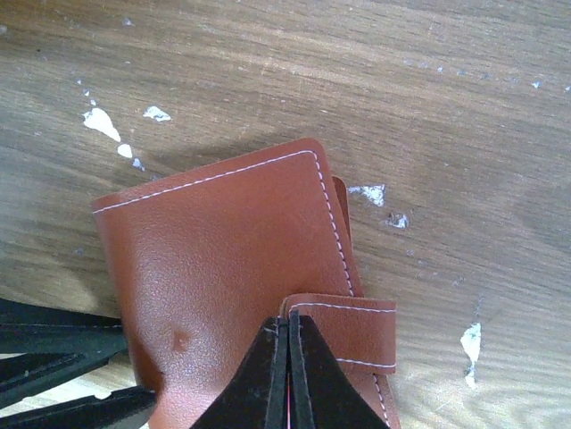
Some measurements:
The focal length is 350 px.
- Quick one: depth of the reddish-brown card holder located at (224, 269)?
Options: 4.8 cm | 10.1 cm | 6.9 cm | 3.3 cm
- 10.1 cm
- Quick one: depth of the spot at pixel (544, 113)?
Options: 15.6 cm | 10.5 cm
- 10.5 cm
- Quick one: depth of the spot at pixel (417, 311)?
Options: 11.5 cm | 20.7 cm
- 11.5 cm
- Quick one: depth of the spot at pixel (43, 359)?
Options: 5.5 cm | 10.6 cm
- 10.6 cm
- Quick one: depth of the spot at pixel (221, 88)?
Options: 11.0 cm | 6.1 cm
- 11.0 cm
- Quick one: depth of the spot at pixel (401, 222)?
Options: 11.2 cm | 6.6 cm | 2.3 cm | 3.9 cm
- 11.2 cm
